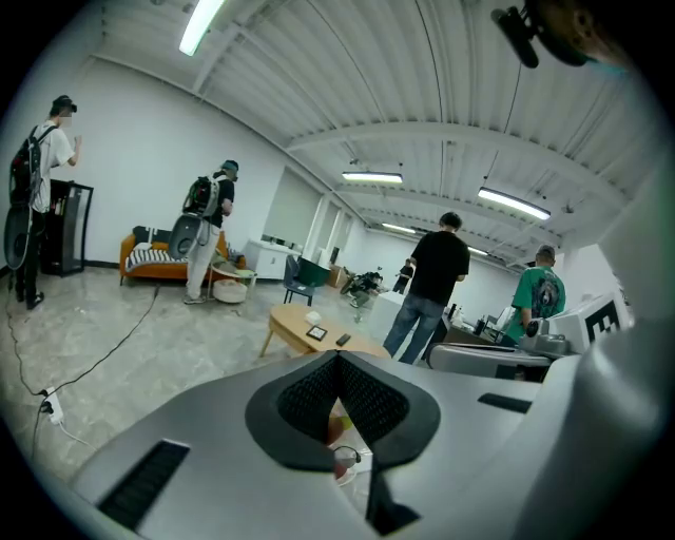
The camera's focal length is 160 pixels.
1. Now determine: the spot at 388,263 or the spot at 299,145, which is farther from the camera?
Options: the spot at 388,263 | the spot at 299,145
the spot at 388,263
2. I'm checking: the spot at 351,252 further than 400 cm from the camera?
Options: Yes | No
Yes
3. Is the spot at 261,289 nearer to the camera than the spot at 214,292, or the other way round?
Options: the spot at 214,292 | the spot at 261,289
the spot at 214,292
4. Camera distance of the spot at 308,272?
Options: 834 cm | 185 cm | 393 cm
393 cm
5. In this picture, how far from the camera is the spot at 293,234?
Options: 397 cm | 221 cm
397 cm
